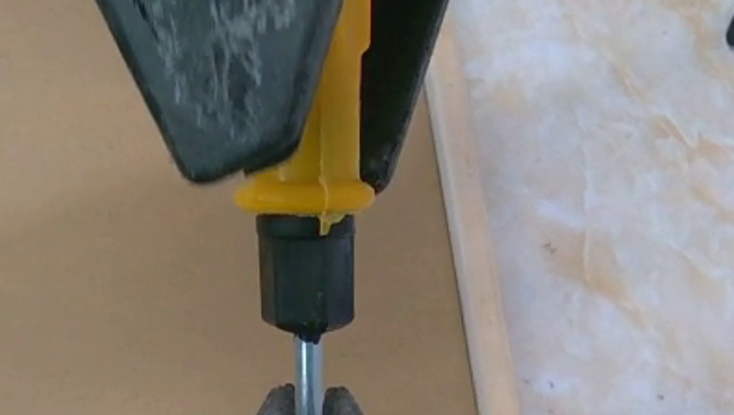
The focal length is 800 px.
**What's the as-the-crow-flies distance from the surface at <336, 45> to the surface at <440, 223>?**
Around 27 cm, point to point.

**Give the depth of the surface at <336, 45> relative to the camera.**
It's roughly 11 cm from the lens.

**Need depth of the surface at <23, 334> from the camera.**
32 cm, roughly.

**For this photo, is the surface at <343, 334> or the surface at <386, 108> closer to the camera?**
That would be the surface at <386, 108>.

**For the log: distance between the surface at <23, 334> and the surface at <343, 334>?**
Somewhere around 13 cm.

